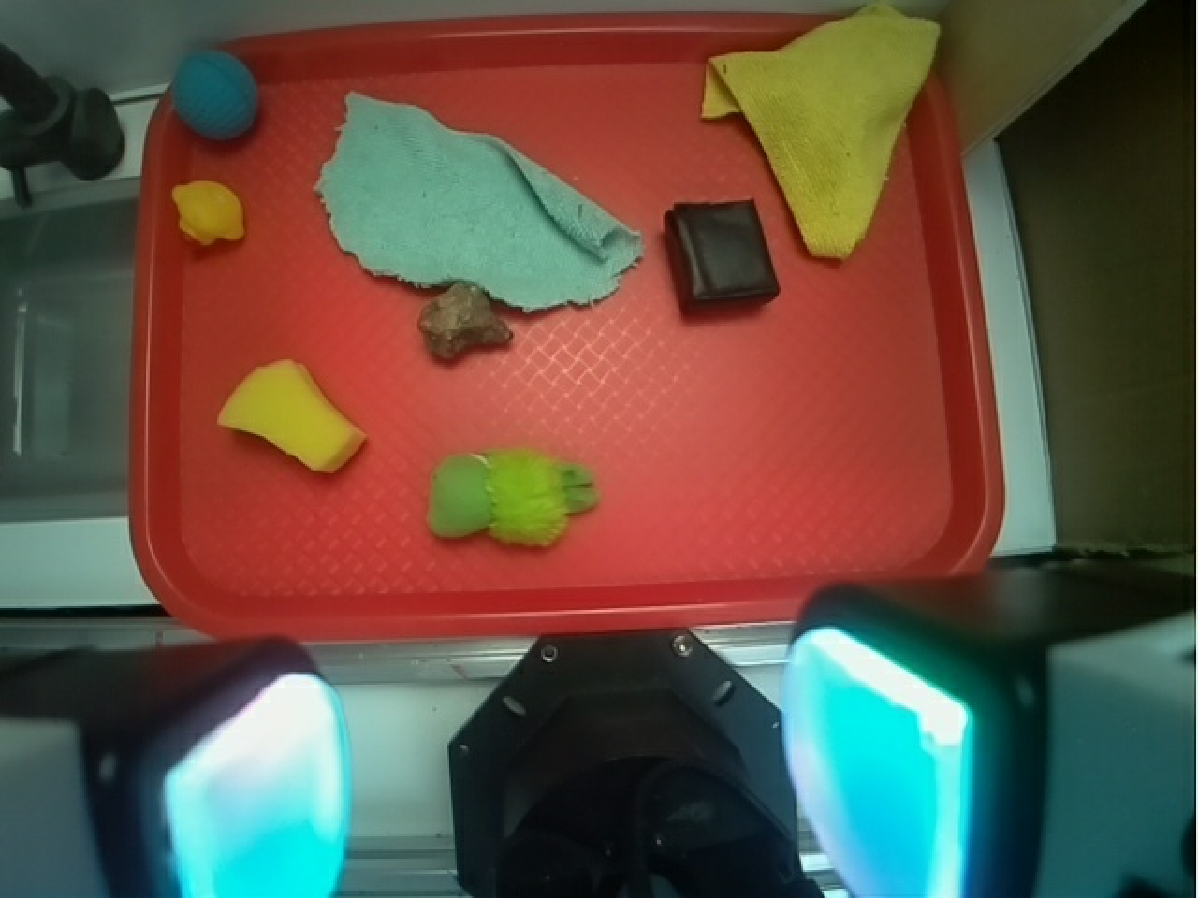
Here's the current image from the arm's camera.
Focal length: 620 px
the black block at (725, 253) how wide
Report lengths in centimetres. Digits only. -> 4.4
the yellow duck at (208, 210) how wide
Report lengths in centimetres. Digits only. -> 2.9
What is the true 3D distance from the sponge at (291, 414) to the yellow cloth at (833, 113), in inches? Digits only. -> 11.5
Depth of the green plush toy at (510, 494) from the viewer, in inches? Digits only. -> 10.3
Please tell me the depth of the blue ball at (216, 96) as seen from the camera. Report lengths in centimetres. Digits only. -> 27.5
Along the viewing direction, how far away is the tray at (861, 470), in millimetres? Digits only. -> 297
